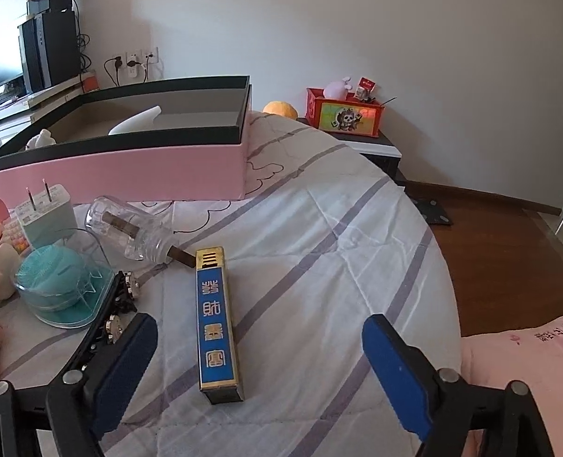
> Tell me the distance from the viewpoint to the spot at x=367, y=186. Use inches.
Its depth is about 9.7 in.
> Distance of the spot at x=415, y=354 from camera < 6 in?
Yes
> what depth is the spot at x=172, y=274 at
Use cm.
Looks like 15.6 cm.
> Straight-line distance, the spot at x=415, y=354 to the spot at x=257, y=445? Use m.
It comes to 0.069 m.
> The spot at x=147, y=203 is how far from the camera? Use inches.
8.3 in or so.
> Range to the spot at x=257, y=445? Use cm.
Looks like 8.9 cm.
